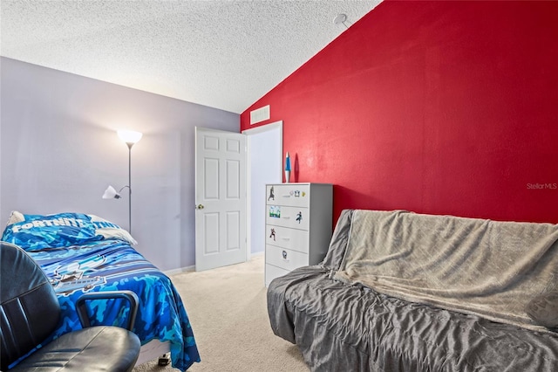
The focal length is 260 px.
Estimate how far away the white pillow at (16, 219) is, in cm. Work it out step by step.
Edges: (6, 224), (24, 219)
Actual size ≈ 17.2 cm
Apparent size = sqrt((24 - 6)^2 + (224 - 219)^2) = 19 px
Distance = focal length * actual size / apparent size = 260 * 17.2 / 19 = 235.4 cm
